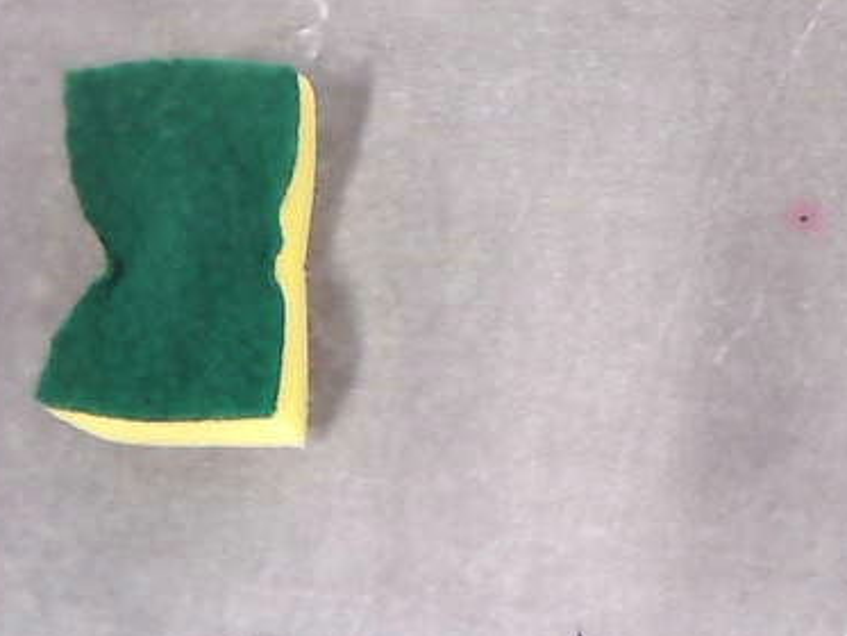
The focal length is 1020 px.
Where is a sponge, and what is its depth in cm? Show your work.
Pixel: (194, 151)
Endpoints: (171, 445), (182, 61)
Apparent span = sqrt((182 - 171)**2 + (445 - 61)**2) = 384 px
Actual span ~ 10.6 cm
Depth = focal length * actual span / apparent span = 1020 * 10.6 / 384 = 28.2 cm
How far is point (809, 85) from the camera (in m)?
0.292
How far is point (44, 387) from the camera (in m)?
0.274
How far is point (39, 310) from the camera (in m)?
0.314
